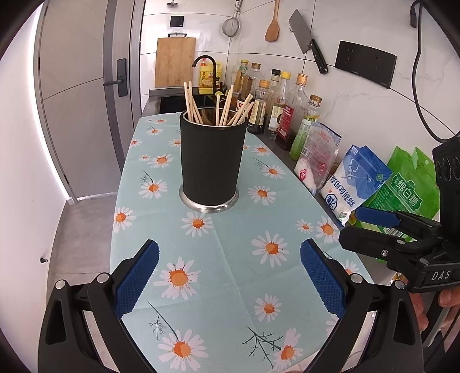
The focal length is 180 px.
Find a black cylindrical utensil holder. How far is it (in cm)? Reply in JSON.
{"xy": [212, 160], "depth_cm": 25.9}
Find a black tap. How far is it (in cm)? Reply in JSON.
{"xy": [214, 76], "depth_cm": 93.1}
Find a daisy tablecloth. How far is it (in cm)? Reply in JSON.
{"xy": [230, 258], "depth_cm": 25.9}
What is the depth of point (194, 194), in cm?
31.0
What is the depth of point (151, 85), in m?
0.958
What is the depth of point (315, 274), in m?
0.087
